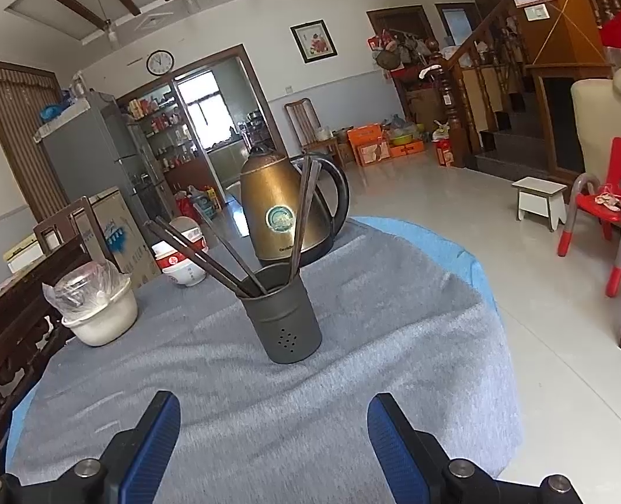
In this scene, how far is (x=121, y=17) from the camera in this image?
9.830ft

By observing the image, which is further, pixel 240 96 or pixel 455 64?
pixel 240 96

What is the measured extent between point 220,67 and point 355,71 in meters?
1.800

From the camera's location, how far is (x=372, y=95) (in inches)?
182.01

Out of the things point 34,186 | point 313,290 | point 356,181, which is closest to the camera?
point 313,290

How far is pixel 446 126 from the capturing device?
309.5cm

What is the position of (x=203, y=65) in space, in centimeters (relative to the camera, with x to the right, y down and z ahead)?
(-129.1, -248.6, 408.2)

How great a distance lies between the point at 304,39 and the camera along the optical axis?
4.216 m

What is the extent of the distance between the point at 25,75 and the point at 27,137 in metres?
0.903

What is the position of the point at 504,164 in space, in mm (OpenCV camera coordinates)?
(1502, -716, 2433)

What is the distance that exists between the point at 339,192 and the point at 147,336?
45.4cm

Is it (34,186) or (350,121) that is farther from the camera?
(350,121)

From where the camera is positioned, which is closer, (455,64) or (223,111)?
(455,64)

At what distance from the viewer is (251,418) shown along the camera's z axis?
0.339 metres

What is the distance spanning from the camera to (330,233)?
68.9cm

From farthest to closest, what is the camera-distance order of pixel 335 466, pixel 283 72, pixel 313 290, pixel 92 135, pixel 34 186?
pixel 283 72, pixel 92 135, pixel 34 186, pixel 313 290, pixel 335 466

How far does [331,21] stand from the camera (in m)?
4.181

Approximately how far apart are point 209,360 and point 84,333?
34.1 cm

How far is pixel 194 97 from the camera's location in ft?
14.430

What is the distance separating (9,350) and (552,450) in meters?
1.326

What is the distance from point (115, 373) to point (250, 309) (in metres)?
0.312

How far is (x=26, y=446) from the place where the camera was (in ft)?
1.225

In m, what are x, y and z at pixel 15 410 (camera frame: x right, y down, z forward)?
(-0.575, 0.294, 0.472)
